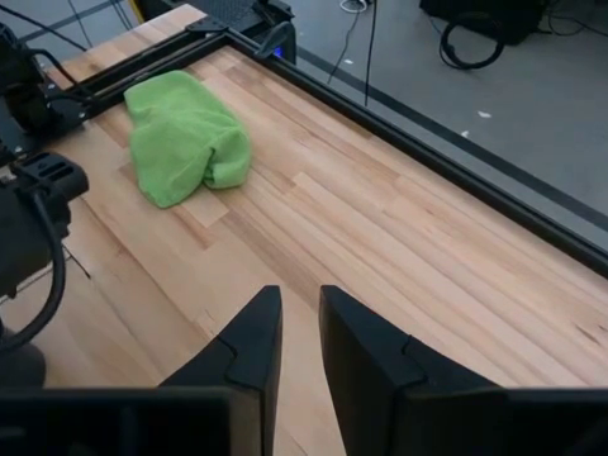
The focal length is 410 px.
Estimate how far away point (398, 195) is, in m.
0.564
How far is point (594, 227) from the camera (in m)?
1.586
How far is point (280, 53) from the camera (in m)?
0.766
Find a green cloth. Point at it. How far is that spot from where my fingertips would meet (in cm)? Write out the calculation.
Where the fingertips would meet: pixel (308, 301), depth ~ 10.9 cm
Green cloth: pixel (189, 143), depth ~ 57.3 cm
Forward = object depth - fingertip depth = 57.3 - 10.9 = 46.4 cm
Right of the fingertips ~ -12.1 cm
Down from the fingertips ~ -14.0 cm
Straight-line distance = sqrt(forward**2 + right**2 + down**2) = sqrt(46.4**2 + (-12.1)**2 + (-14.0)**2) = 50.0 cm
